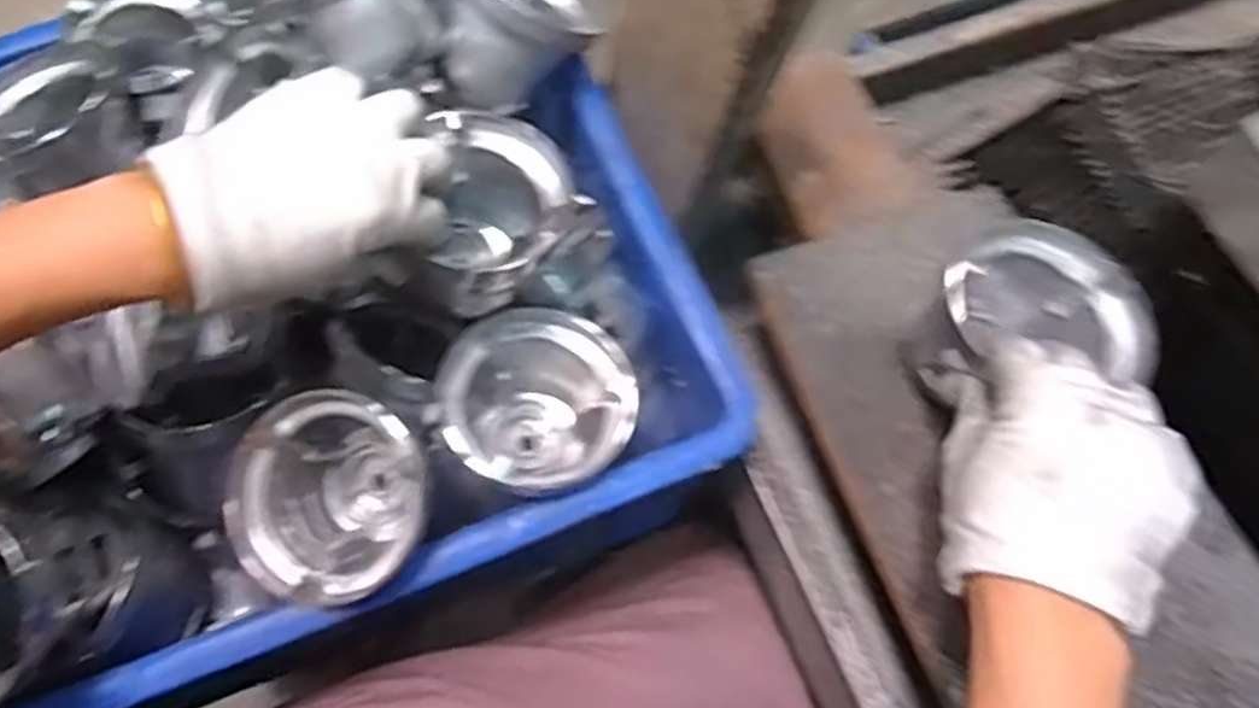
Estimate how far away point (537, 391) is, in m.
0.44
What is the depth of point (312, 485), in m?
0.41
